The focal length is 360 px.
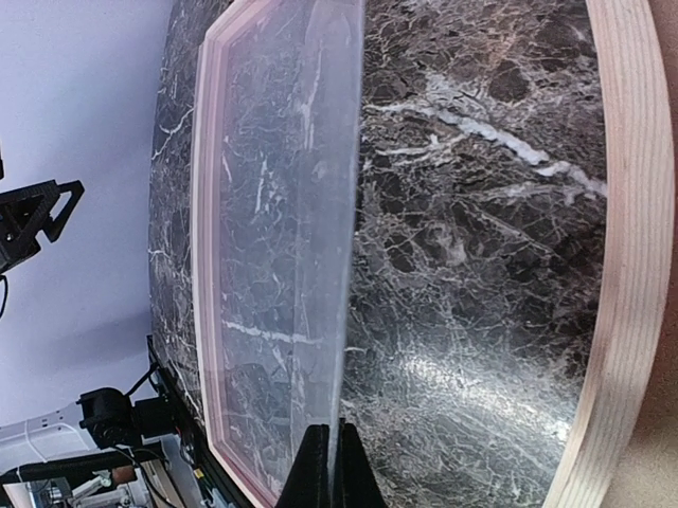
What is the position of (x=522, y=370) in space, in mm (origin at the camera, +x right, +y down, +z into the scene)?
(69, 42, 113)

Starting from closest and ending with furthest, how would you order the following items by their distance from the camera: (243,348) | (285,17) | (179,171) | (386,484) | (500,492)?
(500,492), (386,484), (285,17), (243,348), (179,171)

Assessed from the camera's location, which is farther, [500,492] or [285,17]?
[285,17]

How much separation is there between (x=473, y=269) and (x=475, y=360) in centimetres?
3.6

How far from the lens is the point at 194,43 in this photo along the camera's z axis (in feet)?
1.265

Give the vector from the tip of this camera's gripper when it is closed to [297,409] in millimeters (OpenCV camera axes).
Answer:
(-23, 55, 142)

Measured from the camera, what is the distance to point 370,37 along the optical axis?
0.161 meters

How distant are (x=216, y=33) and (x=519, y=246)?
30.9 centimetres

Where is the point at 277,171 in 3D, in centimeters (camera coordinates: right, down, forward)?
(-3.5, -5.5, 23.6)

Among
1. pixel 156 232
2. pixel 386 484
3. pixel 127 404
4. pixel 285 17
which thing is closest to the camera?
pixel 386 484

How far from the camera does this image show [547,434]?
0.103 metres

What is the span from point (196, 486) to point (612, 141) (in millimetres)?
669

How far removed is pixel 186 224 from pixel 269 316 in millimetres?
204

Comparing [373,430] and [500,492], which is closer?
[500,492]

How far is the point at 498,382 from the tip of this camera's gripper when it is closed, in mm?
69

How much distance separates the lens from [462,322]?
134 mm

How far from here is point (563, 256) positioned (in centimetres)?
10.2

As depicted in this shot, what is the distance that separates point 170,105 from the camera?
1.528 ft

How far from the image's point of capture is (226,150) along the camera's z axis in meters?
0.301

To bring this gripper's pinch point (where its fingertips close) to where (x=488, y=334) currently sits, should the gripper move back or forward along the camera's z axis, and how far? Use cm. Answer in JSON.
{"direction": "forward", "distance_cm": 3.1}

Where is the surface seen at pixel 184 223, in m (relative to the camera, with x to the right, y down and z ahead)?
(-0.171, -0.037, 0.406)

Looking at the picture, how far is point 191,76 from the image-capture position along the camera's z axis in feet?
1.268

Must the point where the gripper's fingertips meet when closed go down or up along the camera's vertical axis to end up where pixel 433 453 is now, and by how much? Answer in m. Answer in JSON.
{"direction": "down", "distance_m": 0.039}

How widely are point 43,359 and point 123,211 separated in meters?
0.334

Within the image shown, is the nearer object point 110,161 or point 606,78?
point 606,78

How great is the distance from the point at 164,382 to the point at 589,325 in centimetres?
60.2

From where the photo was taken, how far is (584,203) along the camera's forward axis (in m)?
0.095
